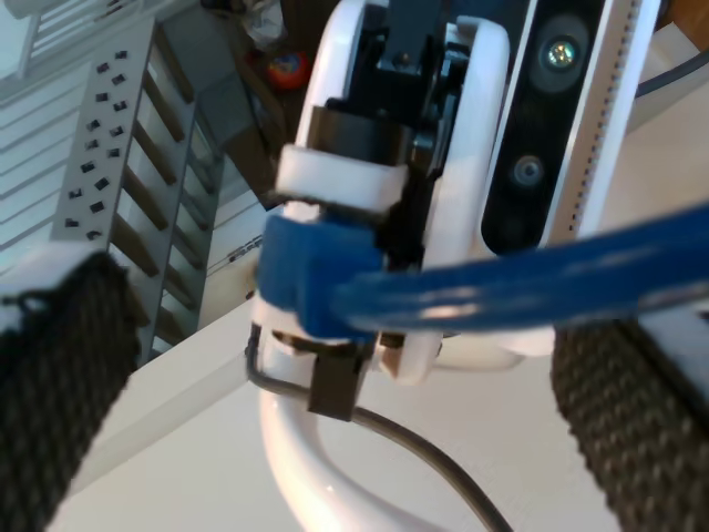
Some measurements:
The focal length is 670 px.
### Compute the depth of the point at <110, 193> in camera coordinates. I need it in cm. Use a full sentence.
Along the camera's viewing axis, the point at <110, 193> is 262 centimeters out.

### Where along the depth axis is the point at <13, 75>, counting from the camera, in cm? Use a full sentence.
In this image, the depth of the point at <13, 75> is roughly 286 centimeters.

### What is the depth value of the point at <206, 298>, in cm? Use a full sentence.
From the viewpoint of this photo, the point at <206, 298> is 404 centimeters away.

### The point at <95, 184> is how far from the camera, in cm? Use a full sentence.
The camera sees the point at <95, 184> at a depth of 263 centimeters.

### The point at <112, 151> and the point at <232, 205>: which is further from the camera? Use a full sentence.
Between the point at <112, 151> and the point at <232, 205>, the one lying at greater depth is the point at <232, 205>.

